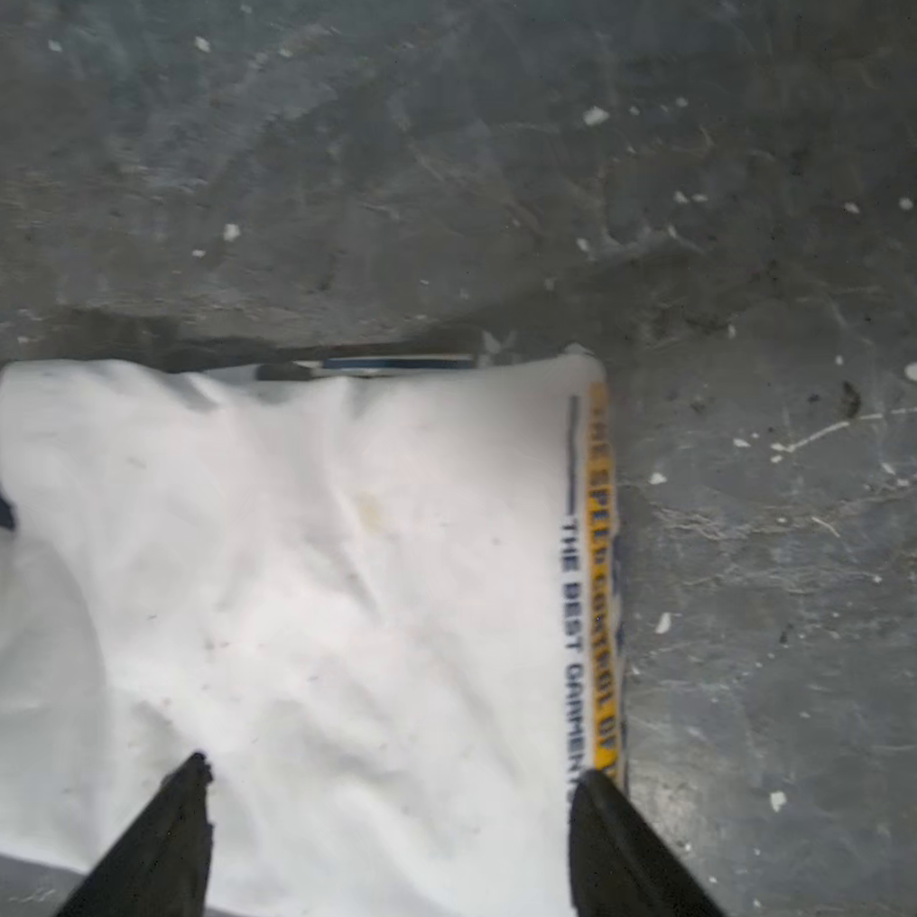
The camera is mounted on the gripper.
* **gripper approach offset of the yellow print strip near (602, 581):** 9.1 centimetres
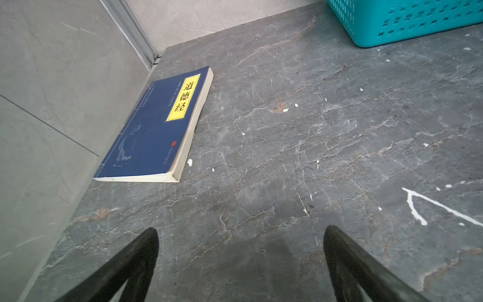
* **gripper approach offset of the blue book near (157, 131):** 16.0 centimetres
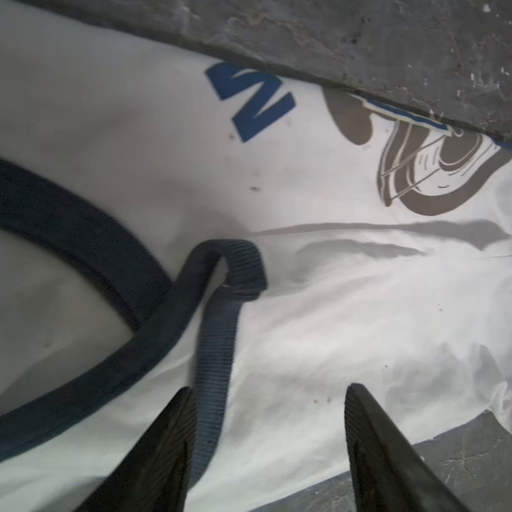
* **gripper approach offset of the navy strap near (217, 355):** 2.7 centimetres
